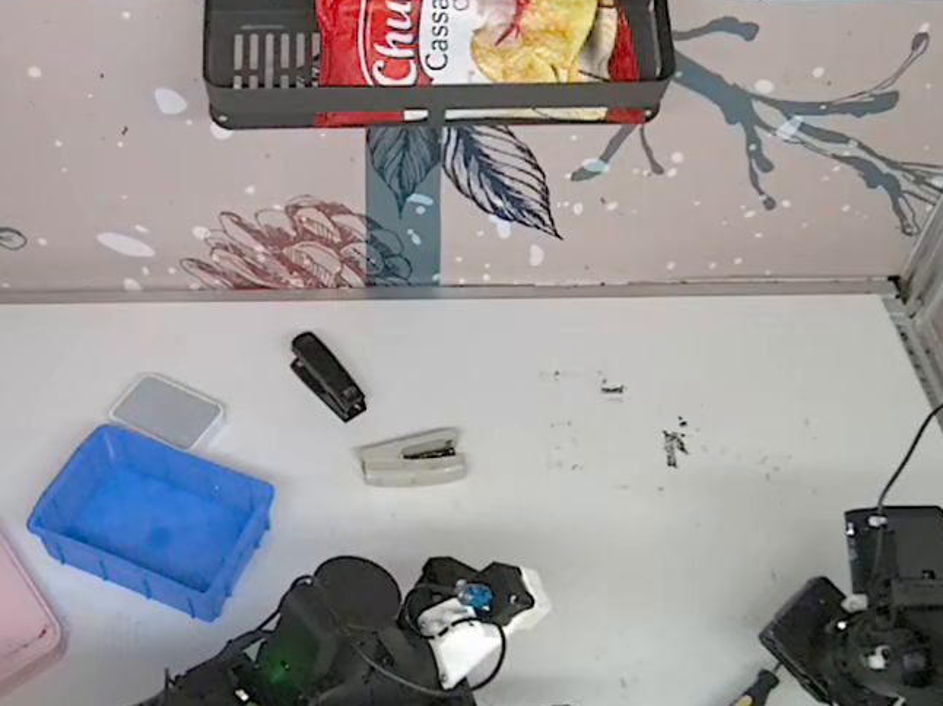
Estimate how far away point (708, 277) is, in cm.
127.4
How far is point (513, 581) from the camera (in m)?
0.672
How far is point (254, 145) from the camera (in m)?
1.139
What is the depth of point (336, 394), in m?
1.104
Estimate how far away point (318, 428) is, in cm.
112.3
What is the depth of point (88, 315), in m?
1.224
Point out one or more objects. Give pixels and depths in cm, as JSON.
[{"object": "black stapler", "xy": [313, 359], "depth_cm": 112.5}, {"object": "beige stapler", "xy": [418, 457], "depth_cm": 105.7}, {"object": "grey plastic container", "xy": [165, 407], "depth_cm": 111.2}]
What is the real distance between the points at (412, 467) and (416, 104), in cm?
35.3
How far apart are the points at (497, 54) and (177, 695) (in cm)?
58.2
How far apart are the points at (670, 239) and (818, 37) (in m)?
0.270
